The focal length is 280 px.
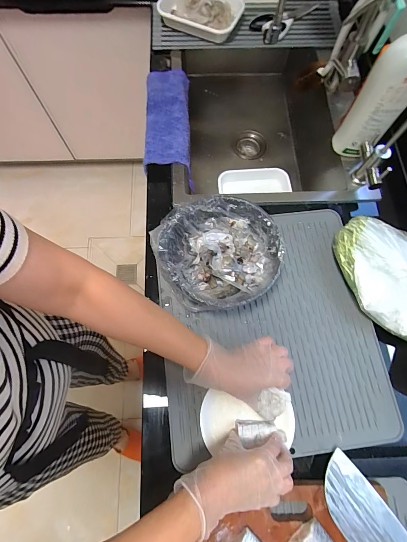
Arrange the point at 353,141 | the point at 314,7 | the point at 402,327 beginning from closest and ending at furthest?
the point at 402,327 < the point at 353,141 < the point at 314,7

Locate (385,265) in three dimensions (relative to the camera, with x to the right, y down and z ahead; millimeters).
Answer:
(320, -10, 499)

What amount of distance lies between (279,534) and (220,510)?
15.0cm

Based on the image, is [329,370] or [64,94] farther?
[64,94]

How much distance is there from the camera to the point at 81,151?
139.5 cm

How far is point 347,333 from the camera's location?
53.0cm

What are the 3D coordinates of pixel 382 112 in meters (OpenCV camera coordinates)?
(0.331, -0.294, 0.524)

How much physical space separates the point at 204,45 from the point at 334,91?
0.357m

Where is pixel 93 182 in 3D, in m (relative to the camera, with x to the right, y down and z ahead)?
(-0.618, -0.501, 1.597)

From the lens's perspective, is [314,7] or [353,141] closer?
[353,141]

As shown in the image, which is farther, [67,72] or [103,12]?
[67,72]

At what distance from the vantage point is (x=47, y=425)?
0.399m

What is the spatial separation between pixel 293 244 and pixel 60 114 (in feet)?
3.890

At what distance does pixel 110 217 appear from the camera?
1.639 m

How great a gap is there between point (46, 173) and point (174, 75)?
44.42 inches

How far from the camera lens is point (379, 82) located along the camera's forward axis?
501mm

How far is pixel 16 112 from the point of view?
117.7cm

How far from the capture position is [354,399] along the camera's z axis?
0.500 metres

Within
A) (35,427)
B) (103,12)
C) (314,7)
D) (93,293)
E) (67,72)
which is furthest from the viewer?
(67,72)

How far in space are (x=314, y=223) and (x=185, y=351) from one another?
39.4cm

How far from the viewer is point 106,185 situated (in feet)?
5.270

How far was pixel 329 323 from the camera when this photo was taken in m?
0.540

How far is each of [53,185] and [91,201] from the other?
0.210 m
